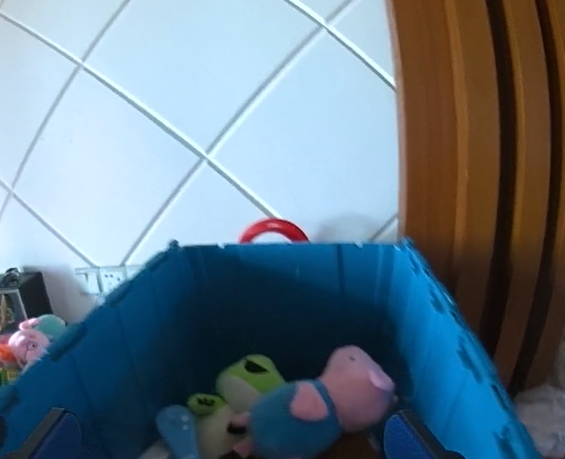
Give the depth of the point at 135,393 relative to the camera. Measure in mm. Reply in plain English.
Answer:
The range from the camera to the point at 135,393 is 392 mm.
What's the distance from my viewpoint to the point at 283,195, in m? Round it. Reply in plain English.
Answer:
The distance from the camera to the point at 283,195 is 0.79 m.
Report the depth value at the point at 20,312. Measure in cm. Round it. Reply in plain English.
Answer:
The point at 20,312 has a depth from the camera of 83 cm.
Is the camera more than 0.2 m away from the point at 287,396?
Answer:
Yep
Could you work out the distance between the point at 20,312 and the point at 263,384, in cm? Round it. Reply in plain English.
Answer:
The point at 20,312 and the point at 263,384 are 80 cm apart.
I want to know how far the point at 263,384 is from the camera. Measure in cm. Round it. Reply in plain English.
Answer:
The point at 263,384 sits 47 cm from the camera.
